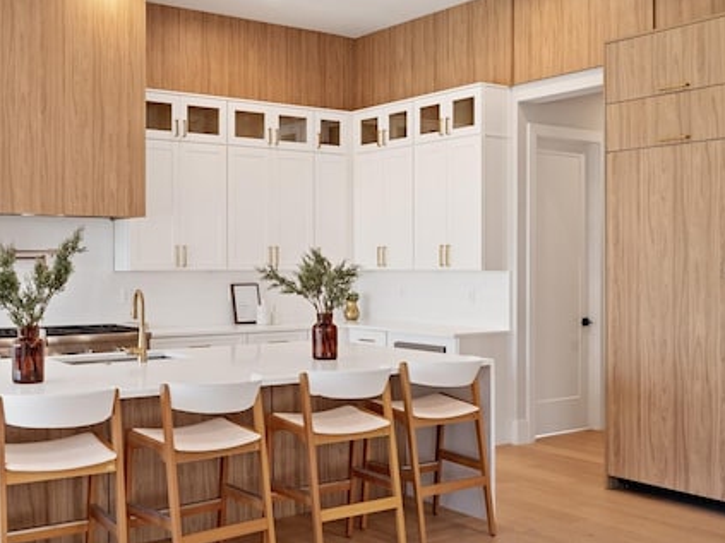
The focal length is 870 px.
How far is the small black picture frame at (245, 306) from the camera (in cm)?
703.1
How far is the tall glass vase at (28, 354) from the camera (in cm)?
349.0
